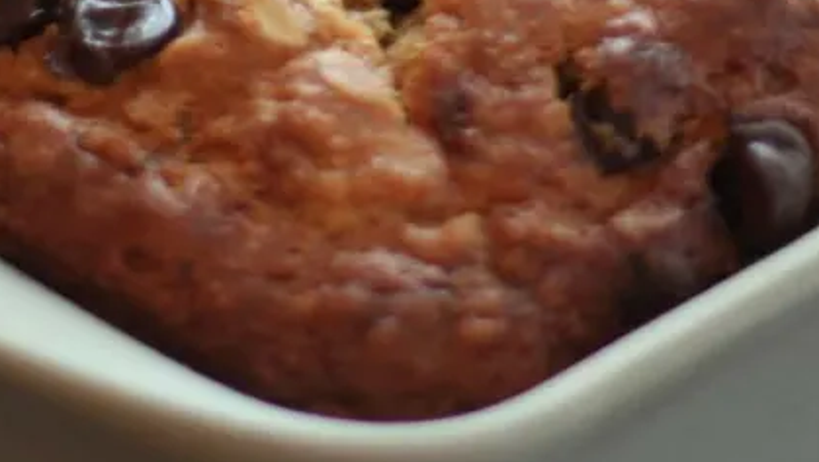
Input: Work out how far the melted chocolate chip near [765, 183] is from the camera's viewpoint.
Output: about 27.8 centimeters
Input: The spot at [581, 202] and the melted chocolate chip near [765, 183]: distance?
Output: about 1.5 centimeters
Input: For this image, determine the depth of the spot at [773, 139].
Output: about 28.1 centimeters
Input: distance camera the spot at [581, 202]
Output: about 28.0 centimeters
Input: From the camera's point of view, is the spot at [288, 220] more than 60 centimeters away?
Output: no
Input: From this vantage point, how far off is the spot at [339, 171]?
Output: about 27.9 centimeters
